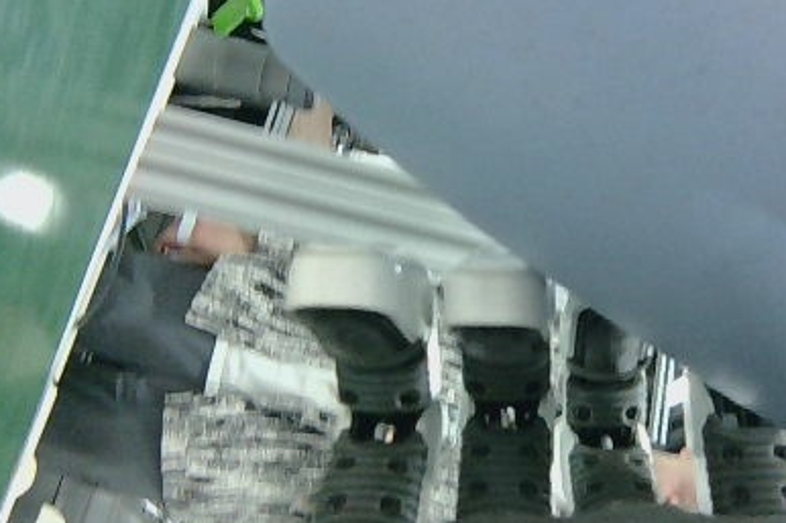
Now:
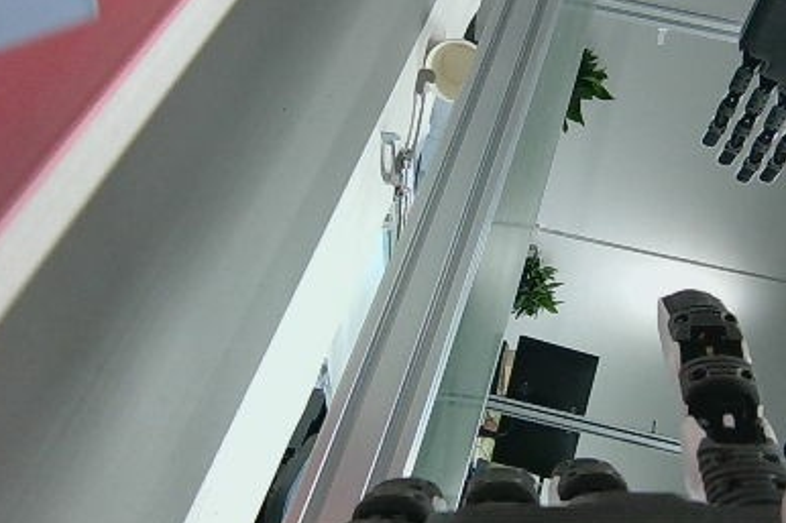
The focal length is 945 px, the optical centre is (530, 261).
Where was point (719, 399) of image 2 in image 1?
moved
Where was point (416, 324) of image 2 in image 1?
out of view
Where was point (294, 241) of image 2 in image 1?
out of view
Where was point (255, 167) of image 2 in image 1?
out of view
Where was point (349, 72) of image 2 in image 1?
out of view
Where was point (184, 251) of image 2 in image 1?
out of view
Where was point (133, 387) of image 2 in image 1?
out of view
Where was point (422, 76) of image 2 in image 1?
out of view
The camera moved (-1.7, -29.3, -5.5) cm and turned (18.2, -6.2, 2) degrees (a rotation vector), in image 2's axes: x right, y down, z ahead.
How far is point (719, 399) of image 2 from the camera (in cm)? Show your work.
In image 1: it moved, so can't triangulate
Estimated depth: about 19.8 cm
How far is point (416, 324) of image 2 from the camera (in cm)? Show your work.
In image 1: out of view, so can't triangulate
Estimated depth: about 43.3 cm
